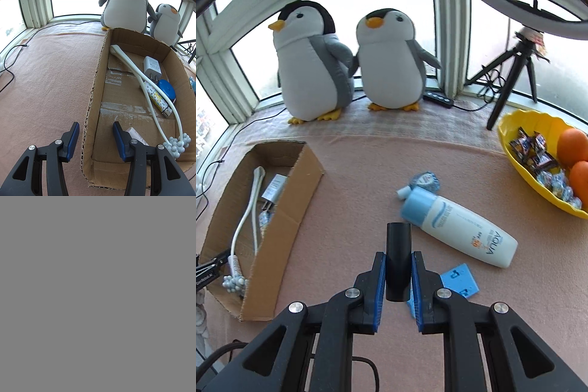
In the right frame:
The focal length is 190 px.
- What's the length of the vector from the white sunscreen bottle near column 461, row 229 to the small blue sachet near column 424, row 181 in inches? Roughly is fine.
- 3 inches
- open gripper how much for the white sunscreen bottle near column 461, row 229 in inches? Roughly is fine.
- Approximately 2 inches.
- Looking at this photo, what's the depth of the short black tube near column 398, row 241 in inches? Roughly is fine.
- It's roughly 5 inches from the lens.
